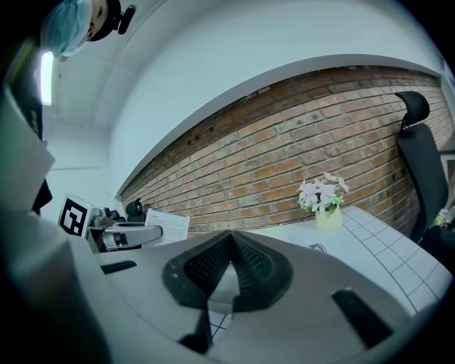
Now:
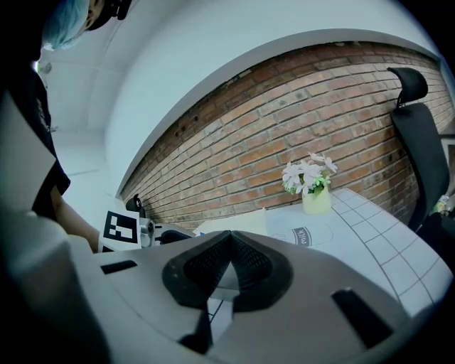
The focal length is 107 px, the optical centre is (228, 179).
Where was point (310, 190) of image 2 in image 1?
[325, 209]
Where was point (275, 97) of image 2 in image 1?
[292, 116]
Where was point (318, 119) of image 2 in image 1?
[331, 140]
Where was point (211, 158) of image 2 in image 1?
[224, 170]
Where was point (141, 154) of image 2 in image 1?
[149, 158]
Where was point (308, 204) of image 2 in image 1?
[321, 221]
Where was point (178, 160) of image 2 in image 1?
[187, 168]
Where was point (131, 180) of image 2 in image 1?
[134, 183]
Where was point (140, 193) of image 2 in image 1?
[142, 197]
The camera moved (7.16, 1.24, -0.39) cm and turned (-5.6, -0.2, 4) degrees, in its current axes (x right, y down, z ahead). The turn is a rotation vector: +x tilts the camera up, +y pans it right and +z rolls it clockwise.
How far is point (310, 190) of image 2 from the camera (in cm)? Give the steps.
Match in image 1: (325, 209)
Lens distortion: too large to triangulate
Depth ≈ 30.6 cm
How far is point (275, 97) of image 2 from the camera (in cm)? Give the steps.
Match in image 1: (292, 116)
Lens distortion: too large to triangulate
Depth ≈ 39.8 cm
